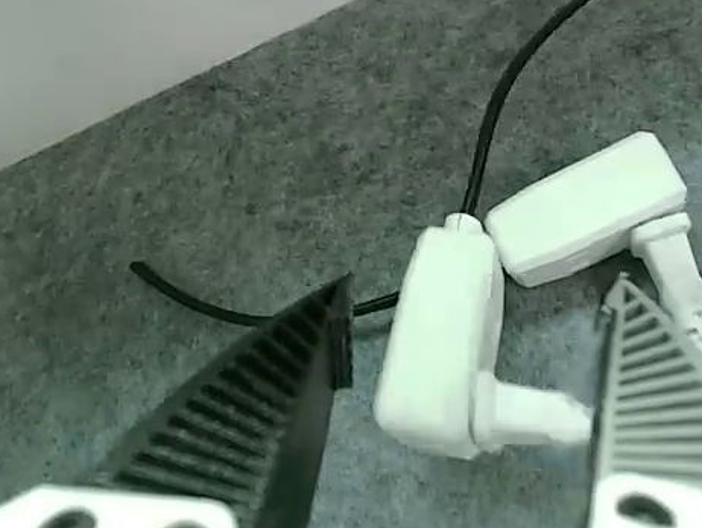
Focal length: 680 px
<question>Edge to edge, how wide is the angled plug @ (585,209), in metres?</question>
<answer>Approximately 0.027 metres</answer>
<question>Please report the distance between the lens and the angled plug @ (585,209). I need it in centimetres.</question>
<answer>Approximately 18.1 centimetres</answer>
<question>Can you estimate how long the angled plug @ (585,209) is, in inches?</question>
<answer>Approximately 2.0 inches</answer>
